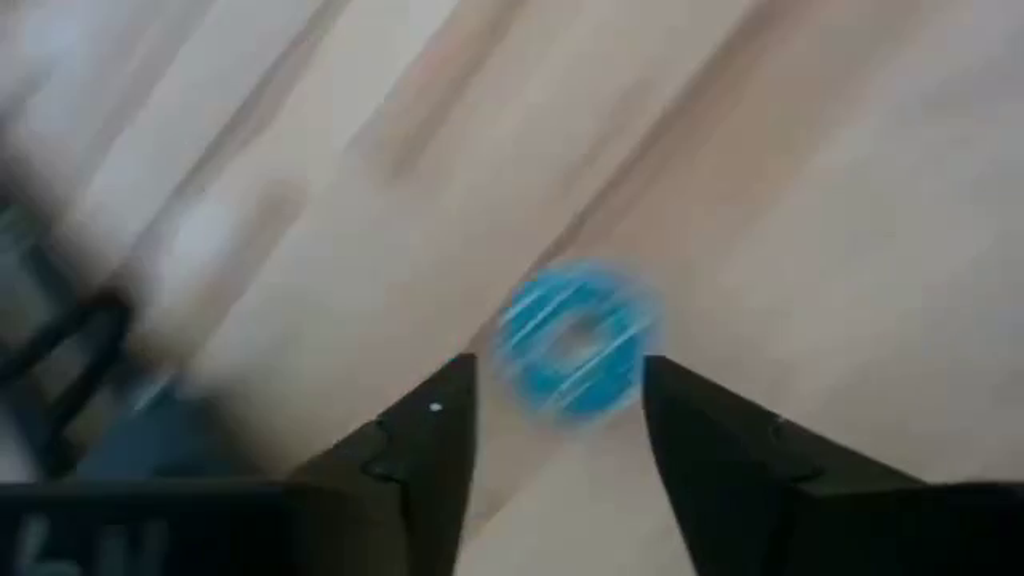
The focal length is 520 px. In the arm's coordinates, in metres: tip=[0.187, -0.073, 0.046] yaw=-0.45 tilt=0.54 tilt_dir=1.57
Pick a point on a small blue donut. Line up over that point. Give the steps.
Small blue donut: at (572, 340)
Spot straight below the gripper: (590, 377)
Offset right in the picture ≈ -0.005 m
Offset up in the picture ≈ 0.011 m
Picture right, in the arm's axes = (cos(yaw), sin(yaw)) = (cos(-0.45), sin(-0.45)) = (0.900, -0.435)
Picture up, in the arm's axes = (-sin(yaw), cos(yaw)) = (0.435, 0.900)
Move = offset right * picture right + offset up * picture up = -0.005 * (0.900, -0.435) + 0.011 * (0.435, 0.900) = (0.000, 0.012) m
Goal = tip + move = (0.187, -0.073) + (0.000, 0.012) = (0.187, -0.061) m
Distance to move = sqrt(0.000^2 + 0.012^2) = 0.012 m
Already lined up (within 0.02 m)? 0.012 < 0.02, so yes
